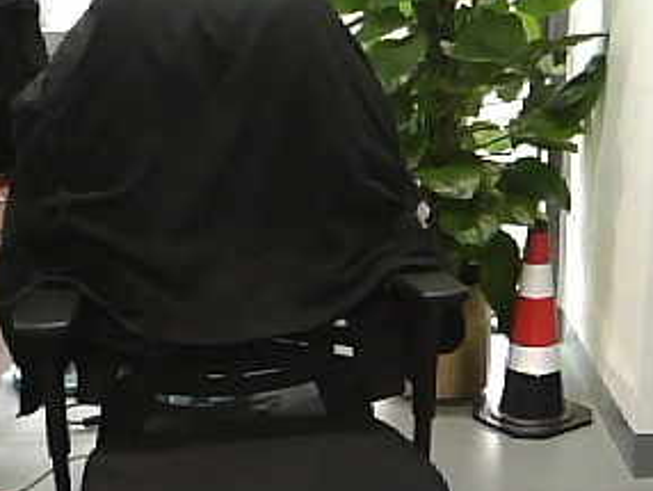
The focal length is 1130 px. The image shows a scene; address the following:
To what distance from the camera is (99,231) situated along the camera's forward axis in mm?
1712

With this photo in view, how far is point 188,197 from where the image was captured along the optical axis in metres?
1.759

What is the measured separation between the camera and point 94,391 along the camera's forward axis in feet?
5.685

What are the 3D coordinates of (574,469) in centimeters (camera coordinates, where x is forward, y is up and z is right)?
(256.7, -51.8, 57.3)

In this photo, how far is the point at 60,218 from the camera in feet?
5.616

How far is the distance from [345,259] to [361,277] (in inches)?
1.56

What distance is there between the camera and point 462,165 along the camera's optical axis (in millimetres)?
2719

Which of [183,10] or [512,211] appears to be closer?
[183,10]

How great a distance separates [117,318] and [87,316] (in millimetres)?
43

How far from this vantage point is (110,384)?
174.3cm

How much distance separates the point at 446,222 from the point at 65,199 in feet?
3.903

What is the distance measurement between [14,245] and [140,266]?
190 mm

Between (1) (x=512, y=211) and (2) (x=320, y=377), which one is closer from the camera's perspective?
(2) (x=320, y=377)

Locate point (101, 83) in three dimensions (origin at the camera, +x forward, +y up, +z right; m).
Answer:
(1.736, 0.242, -0.335)

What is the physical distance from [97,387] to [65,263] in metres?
0.194

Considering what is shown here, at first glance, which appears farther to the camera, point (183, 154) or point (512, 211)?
point (512, 211)

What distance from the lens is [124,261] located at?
172.2 cm

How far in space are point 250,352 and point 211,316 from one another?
8.7 cm

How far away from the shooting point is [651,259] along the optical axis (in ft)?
7.787

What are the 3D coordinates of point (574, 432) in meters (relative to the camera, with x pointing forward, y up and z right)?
(2.766, -0.466, 0.617)

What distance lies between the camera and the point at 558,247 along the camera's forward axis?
10.637 ft
